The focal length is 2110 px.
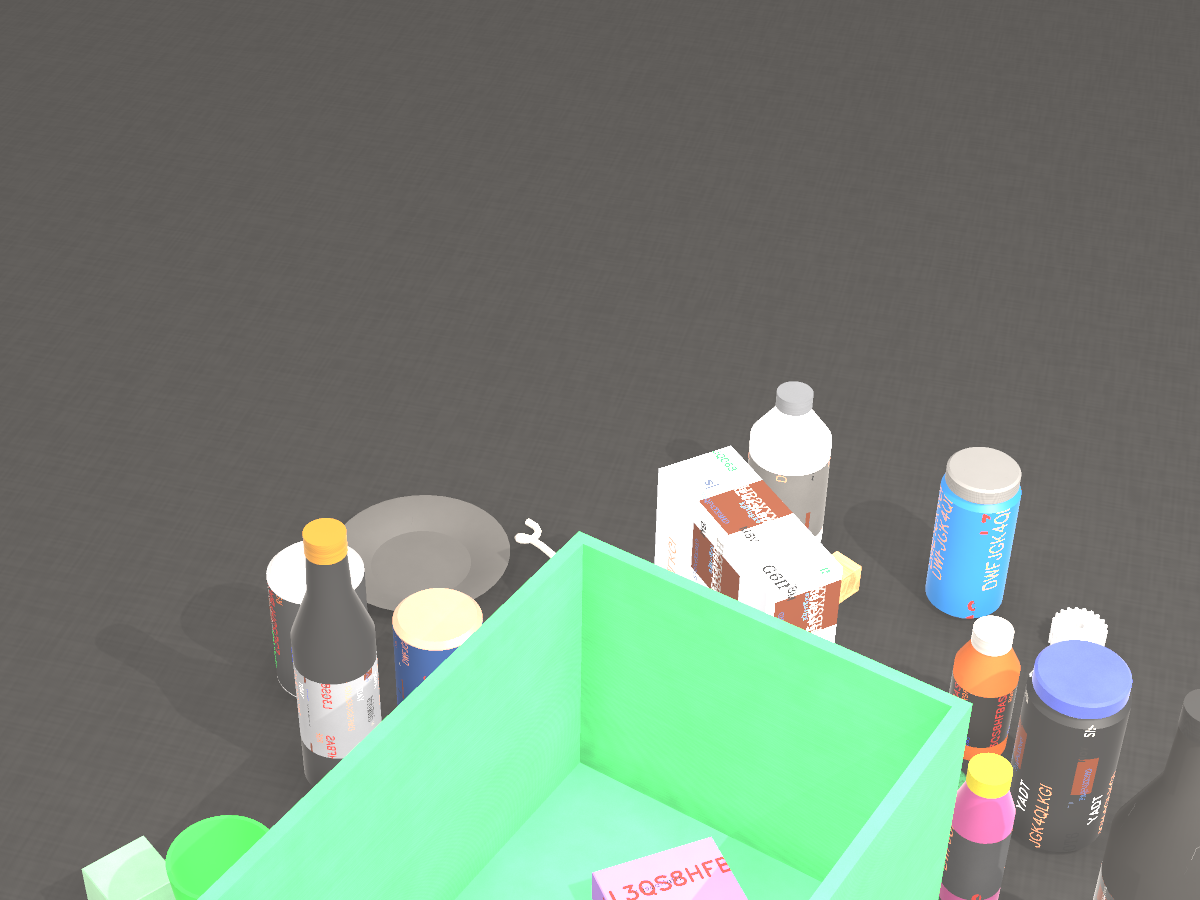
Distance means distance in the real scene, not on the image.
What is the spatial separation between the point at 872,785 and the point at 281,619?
0.468 meters

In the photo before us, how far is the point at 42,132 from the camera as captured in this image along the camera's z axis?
232.2 cm

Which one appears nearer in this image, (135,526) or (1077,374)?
(135,526)

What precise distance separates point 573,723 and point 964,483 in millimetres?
363

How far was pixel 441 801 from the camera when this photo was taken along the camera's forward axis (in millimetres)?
1406

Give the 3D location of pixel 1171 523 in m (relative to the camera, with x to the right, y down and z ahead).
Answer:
(0.495, 0.064, 1.823)

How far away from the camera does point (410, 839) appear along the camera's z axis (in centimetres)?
138.7

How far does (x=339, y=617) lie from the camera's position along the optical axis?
4.809ft

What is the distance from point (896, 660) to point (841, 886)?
0.479 metres

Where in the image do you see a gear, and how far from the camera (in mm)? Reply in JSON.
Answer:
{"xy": [1078, 627], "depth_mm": 1693}

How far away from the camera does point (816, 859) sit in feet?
4.884

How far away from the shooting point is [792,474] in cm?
172.2

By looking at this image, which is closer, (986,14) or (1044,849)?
(1044,849)

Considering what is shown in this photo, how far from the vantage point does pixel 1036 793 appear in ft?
4.904

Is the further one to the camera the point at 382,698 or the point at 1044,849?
the point at 382,698

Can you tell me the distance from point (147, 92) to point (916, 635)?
3.857ft

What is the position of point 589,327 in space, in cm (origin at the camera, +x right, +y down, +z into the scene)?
(-1.0, -11.9, 204.2)

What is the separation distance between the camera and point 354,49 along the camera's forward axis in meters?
2.486
